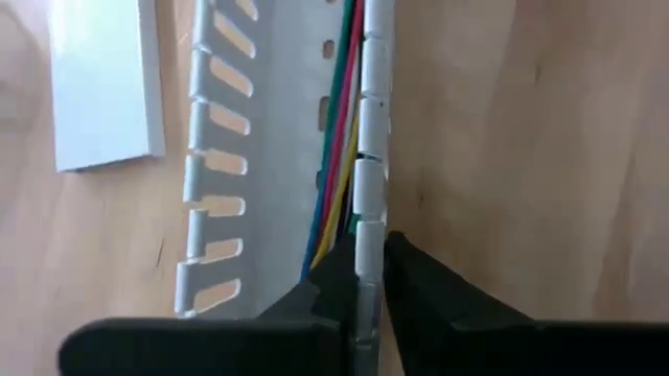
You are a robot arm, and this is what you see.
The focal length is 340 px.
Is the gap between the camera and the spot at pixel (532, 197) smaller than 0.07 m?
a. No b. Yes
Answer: a
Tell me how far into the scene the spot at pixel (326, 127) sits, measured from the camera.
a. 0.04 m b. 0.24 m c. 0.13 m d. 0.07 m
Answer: c
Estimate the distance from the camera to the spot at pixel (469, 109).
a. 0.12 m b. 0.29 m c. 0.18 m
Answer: a
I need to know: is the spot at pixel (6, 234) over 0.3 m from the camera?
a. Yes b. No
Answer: b
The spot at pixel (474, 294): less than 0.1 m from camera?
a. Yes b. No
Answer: a
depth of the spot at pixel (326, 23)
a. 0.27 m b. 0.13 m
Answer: b
